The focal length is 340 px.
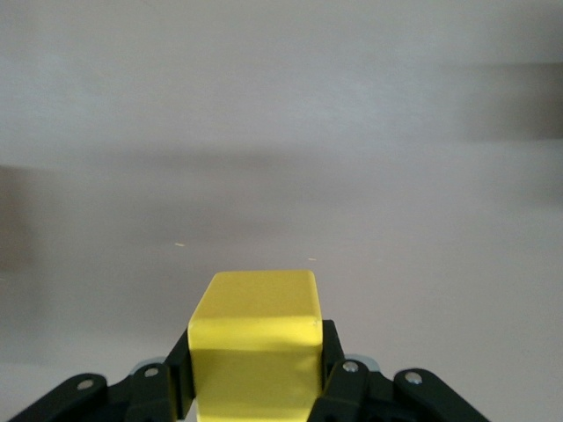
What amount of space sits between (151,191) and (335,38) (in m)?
0.343

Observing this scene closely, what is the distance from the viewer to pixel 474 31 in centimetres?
44.5

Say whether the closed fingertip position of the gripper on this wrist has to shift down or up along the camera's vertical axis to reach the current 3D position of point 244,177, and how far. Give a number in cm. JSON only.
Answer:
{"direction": "up", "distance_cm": 11.2}

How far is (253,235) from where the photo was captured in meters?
0.524

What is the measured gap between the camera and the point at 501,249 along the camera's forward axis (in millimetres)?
510

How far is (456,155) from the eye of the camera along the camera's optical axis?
482mm

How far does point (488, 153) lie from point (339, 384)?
48.4 cm

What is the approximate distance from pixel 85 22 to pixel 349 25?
0.362 m

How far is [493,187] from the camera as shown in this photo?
489 mm

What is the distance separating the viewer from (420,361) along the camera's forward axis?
559mm

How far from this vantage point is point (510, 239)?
50.5cm

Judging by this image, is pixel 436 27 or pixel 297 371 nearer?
pixel 297 371

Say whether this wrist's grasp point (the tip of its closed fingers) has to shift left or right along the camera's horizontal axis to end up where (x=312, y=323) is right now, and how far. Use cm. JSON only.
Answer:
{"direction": "right", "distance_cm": 2.2}

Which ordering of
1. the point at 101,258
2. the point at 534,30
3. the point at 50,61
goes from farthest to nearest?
1. the point at 101,258
2. the point at 50,61
3. the point at 534,30

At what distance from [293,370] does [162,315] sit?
49.2 cm

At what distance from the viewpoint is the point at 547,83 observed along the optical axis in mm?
454

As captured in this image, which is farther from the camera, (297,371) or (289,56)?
(289,56)

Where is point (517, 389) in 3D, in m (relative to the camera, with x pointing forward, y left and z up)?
(0.562, -0.390, -0.295)

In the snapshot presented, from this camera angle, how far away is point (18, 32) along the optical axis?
0.473m

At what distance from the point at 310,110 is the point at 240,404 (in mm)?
411

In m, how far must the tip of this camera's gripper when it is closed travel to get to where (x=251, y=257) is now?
0.370

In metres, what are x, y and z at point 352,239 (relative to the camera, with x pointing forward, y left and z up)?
(0.517, -0.104, -0.041)

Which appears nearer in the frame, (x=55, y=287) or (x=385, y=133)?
(x=385, y=133)

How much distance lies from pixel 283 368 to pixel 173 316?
48.3 cm

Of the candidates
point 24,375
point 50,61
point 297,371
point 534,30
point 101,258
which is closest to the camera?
point 297,371

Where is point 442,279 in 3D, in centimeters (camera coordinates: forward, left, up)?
(52.5, -24.7, -10.4)

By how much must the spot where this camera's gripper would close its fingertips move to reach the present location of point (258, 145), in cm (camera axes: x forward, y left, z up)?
(32.9, 2.6, 15.6)
